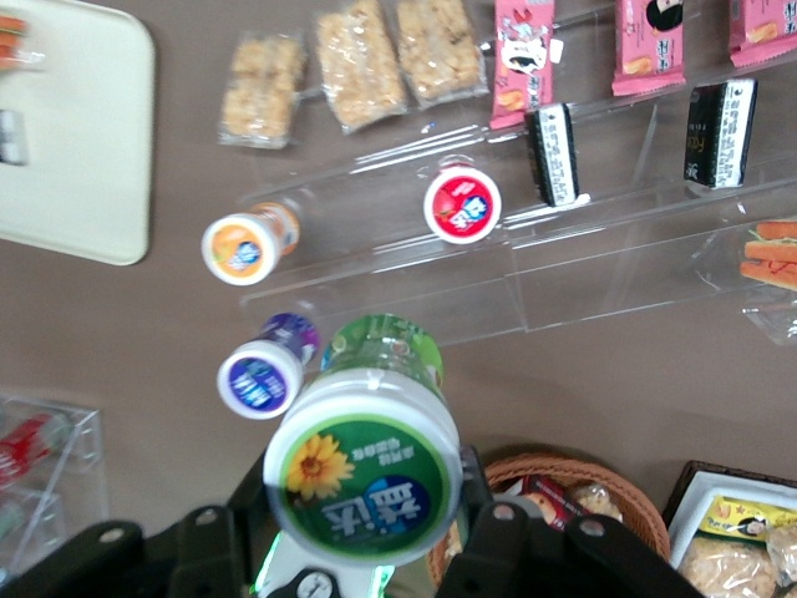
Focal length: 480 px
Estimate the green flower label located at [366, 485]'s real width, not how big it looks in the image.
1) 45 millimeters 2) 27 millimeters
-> 1
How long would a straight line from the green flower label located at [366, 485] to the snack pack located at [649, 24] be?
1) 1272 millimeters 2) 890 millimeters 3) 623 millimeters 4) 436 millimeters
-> 4
